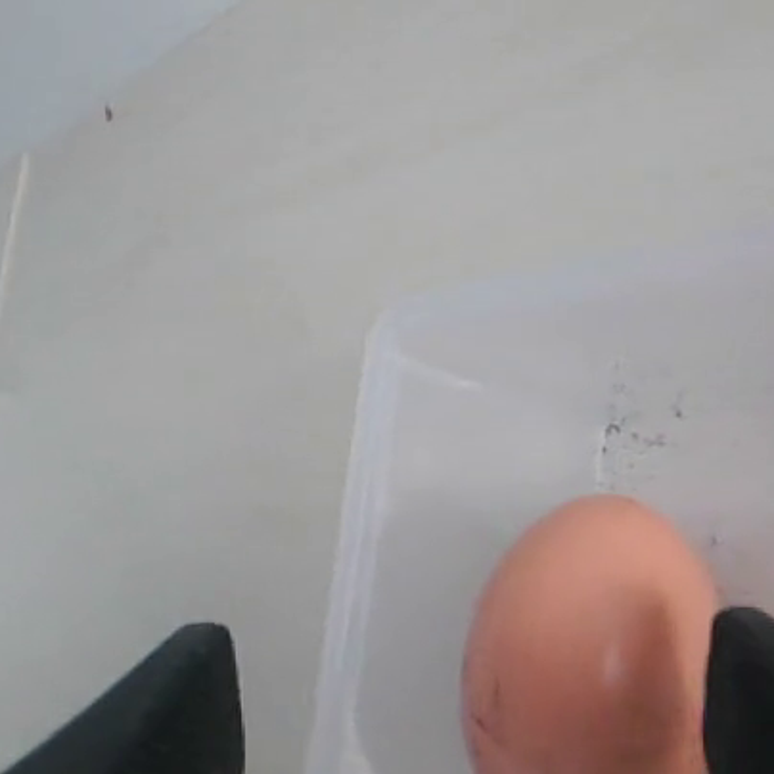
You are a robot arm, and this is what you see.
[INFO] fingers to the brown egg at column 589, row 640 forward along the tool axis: 1.8 centimetres
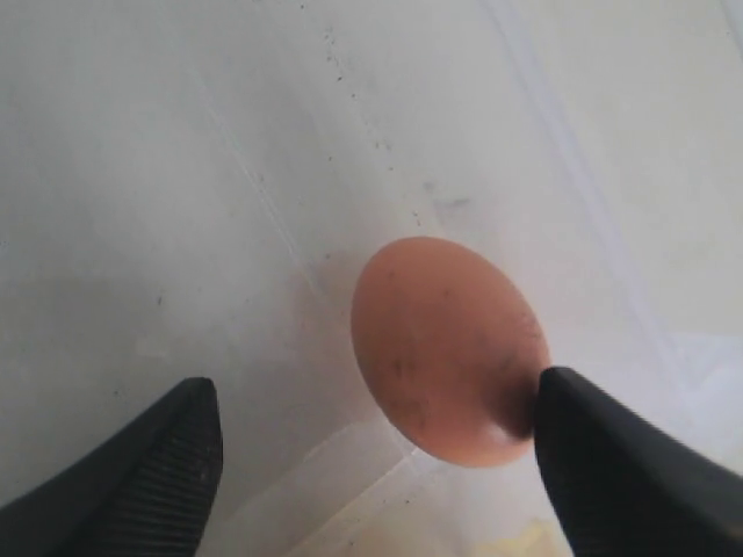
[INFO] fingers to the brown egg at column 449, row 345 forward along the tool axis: 0.6 centimetres
